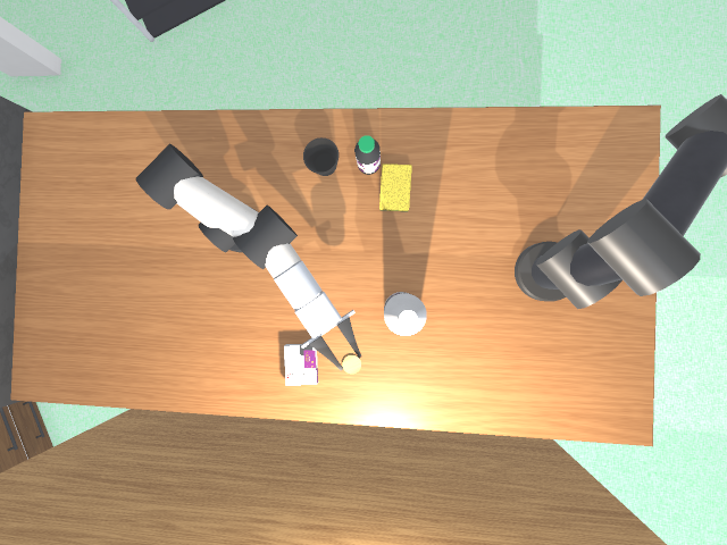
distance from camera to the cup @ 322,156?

approximately 1108 millimetres

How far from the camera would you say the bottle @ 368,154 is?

approximately 974 millimetres

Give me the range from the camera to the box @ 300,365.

approximately 1075 millimetres

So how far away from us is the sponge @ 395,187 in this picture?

approximately 1077 millimetres

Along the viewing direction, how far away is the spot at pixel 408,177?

approximately 1077 millimetres

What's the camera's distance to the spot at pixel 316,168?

approximately 1108 millimetres

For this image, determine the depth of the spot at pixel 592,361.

approximately 1081 millimetres

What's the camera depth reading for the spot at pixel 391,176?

approximately 1078 millimetres

